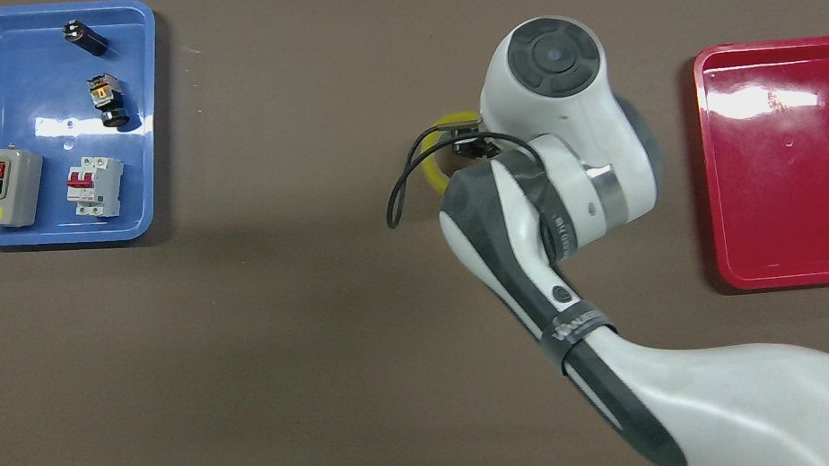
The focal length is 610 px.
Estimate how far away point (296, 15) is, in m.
0.88
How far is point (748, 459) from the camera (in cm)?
33.8
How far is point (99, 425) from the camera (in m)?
0.81
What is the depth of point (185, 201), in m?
0.85
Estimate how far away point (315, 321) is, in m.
0.83
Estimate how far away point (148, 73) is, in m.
0.85
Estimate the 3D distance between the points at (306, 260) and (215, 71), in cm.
30.0
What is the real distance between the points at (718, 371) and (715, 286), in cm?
53.1
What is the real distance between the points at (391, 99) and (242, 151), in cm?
22.1
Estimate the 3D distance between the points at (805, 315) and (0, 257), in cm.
110.3
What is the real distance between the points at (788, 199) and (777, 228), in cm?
4.3
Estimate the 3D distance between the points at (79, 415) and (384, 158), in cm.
52.8
